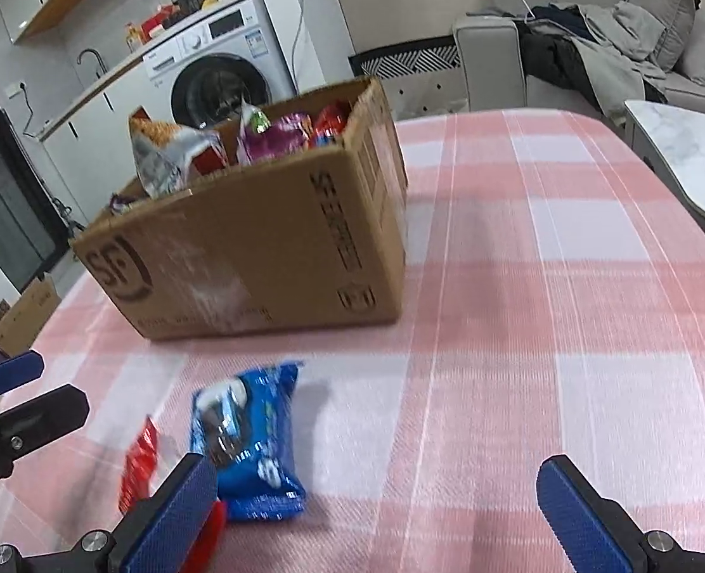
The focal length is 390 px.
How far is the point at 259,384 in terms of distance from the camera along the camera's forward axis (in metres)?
0.209

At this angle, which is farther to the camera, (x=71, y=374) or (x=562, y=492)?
(x=71, y=374)

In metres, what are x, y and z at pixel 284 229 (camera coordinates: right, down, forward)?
(-0.038, -0.033, 0.219)

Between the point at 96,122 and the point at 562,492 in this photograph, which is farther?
the point at 96,122

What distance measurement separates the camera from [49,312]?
1449mm

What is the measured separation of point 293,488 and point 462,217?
26.4cm

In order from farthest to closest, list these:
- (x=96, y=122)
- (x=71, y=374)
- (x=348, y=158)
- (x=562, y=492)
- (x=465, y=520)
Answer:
(x=96, y=122)
(x=71, y=374)
(x=348, y=158)
(x=465, y=520)
(x=562, y=492)

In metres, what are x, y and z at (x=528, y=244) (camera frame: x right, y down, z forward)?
(0.137, -0.037, 0.285)

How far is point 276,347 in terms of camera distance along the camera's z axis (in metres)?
0.275

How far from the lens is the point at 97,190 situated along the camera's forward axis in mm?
2731

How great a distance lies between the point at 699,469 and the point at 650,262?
6.60 inches

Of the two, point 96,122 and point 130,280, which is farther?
point 96,122

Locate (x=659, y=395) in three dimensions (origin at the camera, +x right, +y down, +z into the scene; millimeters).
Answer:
(170, 53, 160)

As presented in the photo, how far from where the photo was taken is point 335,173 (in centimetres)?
19.0

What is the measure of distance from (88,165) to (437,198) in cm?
328.5

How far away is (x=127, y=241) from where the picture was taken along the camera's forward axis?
0.244m

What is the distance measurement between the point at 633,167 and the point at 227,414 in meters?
0.463

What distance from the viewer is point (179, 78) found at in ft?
6.161

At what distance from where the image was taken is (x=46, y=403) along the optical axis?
0.370 ft

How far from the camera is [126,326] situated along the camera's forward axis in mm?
378

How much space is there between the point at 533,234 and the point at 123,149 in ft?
9.731

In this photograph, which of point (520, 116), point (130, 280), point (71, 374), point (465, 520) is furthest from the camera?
point (520, 116)

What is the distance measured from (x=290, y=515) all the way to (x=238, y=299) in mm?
152
